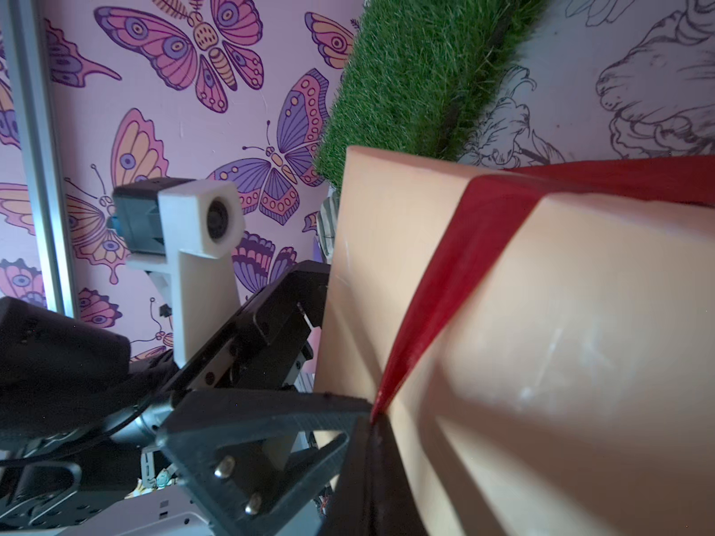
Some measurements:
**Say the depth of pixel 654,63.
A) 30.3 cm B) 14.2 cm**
B) 14.2 cm

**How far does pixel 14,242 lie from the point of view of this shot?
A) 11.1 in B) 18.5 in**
B) 18.5 in

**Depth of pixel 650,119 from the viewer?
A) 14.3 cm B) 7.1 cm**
A) 14.3 cm

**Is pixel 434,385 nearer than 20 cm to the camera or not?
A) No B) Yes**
B) Yes

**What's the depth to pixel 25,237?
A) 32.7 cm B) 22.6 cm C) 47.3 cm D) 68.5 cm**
C) 47.3 cm

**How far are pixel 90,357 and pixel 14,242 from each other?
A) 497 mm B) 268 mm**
A) 497 mm

